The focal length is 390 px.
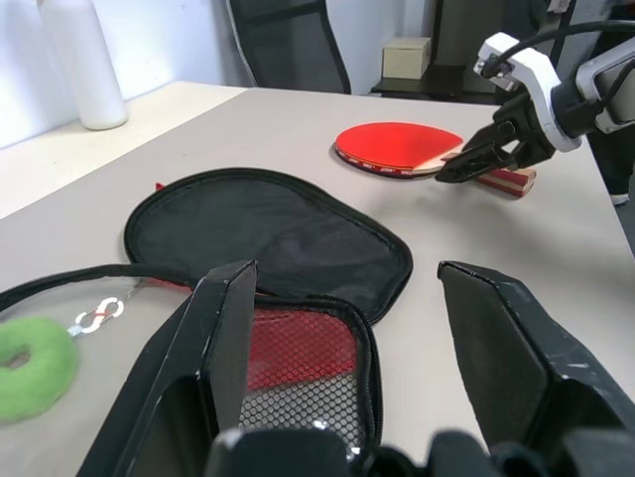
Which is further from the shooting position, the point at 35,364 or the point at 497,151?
the point at 497,151

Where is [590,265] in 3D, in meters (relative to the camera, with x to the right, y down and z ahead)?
(0.232, 0.020, 0.326)

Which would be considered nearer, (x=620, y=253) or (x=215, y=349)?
(x=215, y=349)

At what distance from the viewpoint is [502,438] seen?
0.071 meters

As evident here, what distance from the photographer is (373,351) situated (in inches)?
9.35

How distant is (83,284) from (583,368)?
35.2 centimetres

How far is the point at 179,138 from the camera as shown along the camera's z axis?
0.602 m

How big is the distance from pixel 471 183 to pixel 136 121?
0.568 m

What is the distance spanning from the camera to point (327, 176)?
48.3 centimetres

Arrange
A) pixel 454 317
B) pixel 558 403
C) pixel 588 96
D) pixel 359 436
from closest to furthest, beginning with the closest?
1. pixel 558 403
2. pixel 454 317
3. pixel 359 436
4. pixel 588 96

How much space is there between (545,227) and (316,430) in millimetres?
389

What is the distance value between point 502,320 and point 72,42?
2.415 feet

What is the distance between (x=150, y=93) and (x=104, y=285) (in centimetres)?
66.5

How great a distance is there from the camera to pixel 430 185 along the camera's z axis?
451 mm

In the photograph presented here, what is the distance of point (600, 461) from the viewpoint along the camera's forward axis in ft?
0.177

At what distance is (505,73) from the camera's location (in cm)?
31.8

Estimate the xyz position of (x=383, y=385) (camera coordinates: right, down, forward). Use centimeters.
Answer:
(3.9, 8.4, 22.9)

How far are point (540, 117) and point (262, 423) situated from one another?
30.3 centimetres

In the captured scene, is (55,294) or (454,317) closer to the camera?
(454,317)

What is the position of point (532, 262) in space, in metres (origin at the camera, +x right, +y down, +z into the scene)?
(0.185, 0.018, 0.331)

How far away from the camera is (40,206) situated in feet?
1.466

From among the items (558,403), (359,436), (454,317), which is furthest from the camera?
(359,436)

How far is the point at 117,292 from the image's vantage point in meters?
0.316
